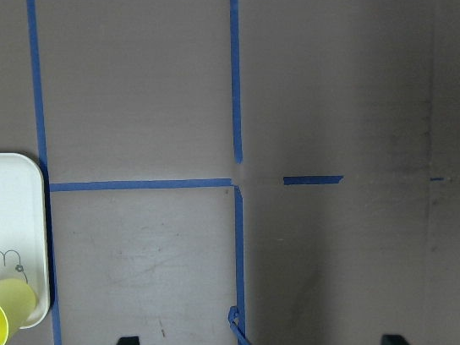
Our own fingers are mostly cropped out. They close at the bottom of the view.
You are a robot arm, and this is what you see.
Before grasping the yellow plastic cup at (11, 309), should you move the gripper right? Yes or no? no
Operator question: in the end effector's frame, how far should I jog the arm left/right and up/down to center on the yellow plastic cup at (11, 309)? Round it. 26 centimeters left; 9 centimeters down
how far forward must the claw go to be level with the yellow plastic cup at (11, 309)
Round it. 27 centimeters
